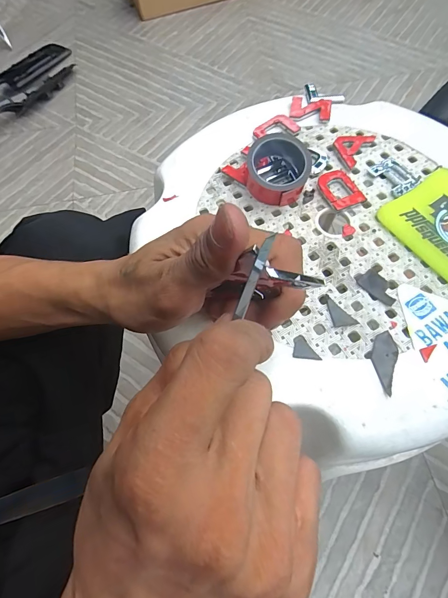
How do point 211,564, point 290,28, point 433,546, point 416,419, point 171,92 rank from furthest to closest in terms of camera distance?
1. point 290,28
2. point 171,92
3. point 433,546
4. point 416,419
5. point 211,564

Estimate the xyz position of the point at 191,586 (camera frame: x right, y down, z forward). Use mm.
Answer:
(-10, 84, 100)

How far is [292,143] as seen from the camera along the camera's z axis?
260 millimetres

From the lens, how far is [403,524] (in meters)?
0.543

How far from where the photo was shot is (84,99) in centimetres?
100.3

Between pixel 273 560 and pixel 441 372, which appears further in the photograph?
pixel 441 372

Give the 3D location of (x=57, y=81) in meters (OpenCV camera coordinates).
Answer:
(-0.494, -0.647, 1.019)

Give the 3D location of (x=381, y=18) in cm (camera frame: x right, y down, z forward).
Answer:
(51.2, -91.2, 111.4)

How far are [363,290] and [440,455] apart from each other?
1.662 feet

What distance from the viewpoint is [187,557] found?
0.311 ft

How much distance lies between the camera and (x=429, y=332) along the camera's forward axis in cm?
22.6

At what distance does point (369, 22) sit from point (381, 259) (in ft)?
4.183

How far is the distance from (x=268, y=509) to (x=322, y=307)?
0.498ft

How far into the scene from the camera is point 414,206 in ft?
0.854

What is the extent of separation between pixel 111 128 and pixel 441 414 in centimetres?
104.0

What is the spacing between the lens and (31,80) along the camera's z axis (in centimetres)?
101.0

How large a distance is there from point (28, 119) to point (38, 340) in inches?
39.20

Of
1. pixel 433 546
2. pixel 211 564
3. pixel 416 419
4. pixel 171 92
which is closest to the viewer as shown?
pixel 211 564

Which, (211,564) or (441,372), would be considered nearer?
(211,564)

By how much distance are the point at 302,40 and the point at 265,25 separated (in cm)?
13.7

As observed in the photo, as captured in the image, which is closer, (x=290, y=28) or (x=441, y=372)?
(x=441, y=372)

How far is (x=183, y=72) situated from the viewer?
1.051m

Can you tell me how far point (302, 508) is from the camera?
12.3 cm
